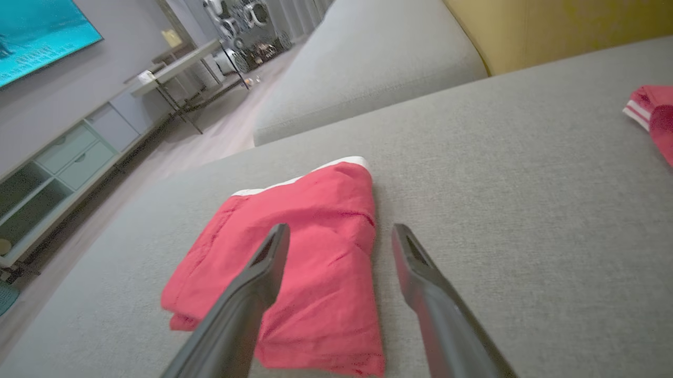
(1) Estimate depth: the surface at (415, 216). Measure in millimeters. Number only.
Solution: 218
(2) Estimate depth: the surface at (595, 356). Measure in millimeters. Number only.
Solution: 126
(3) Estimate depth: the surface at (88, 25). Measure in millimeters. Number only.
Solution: 2032
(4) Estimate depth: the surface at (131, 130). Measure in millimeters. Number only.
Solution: 2074
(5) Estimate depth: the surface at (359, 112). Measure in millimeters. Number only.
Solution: 567
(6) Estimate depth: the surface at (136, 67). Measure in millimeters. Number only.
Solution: 2473
